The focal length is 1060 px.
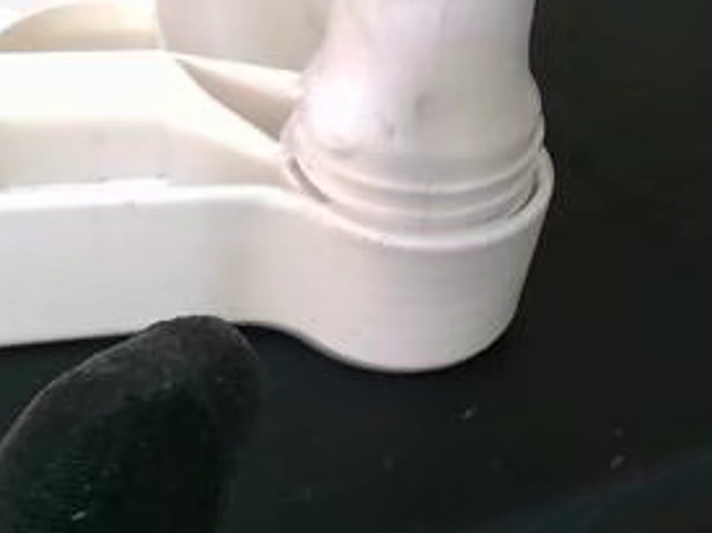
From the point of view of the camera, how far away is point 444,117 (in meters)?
0.198

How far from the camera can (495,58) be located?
0.194 m

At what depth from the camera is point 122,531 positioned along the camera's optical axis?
75 mm

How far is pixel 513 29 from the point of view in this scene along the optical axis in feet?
0.633

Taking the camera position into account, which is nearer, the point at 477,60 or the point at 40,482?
the point at 40,482

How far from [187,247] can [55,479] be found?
0.459ft

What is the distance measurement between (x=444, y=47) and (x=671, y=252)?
0.117 m

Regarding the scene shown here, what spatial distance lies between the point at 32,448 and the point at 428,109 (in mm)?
129

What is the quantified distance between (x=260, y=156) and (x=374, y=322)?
4.1 centimetres

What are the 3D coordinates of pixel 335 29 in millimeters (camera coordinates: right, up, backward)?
(-3, 44, -200)

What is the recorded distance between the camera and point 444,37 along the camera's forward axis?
0.616 ft

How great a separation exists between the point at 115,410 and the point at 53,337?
0.141 meters

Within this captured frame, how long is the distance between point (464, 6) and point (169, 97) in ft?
0.214

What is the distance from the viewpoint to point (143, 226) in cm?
20.8

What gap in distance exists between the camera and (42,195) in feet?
0.655

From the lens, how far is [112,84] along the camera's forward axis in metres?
0.216

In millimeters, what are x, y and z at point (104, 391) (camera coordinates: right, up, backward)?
(-19, -10, -87)

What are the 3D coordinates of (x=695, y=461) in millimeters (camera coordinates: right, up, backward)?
(72, -42, -224)

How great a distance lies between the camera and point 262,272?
0.728 feet
